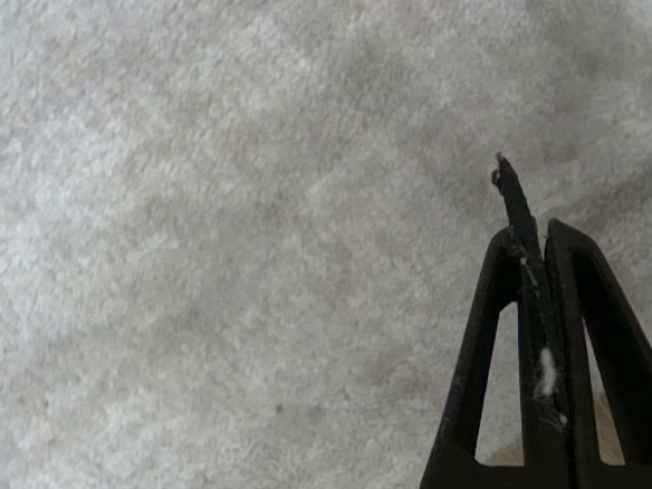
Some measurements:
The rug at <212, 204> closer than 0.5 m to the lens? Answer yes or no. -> yes
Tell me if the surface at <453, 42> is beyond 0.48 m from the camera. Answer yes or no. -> no
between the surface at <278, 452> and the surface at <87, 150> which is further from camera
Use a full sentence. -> As for the surface at <278, 452> and the surface at <87, 150>, the farther away is the surface at <278, 452>.
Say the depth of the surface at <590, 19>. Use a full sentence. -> From the viewpoint of this photo, the surface at <590, 19> is 0.314 m away.
